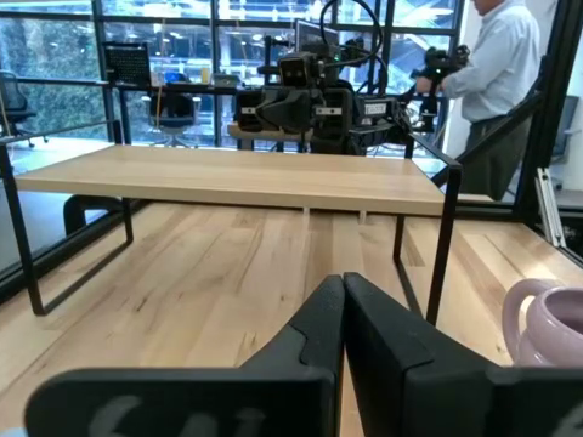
If the camera pans left, does the glossy purple mug near (569, 341) leave the frame earlier or later than whatever is at the centre right now? earlier
Would rotating the camera to the right push the handle near (527, 285) further from the centre of view? no
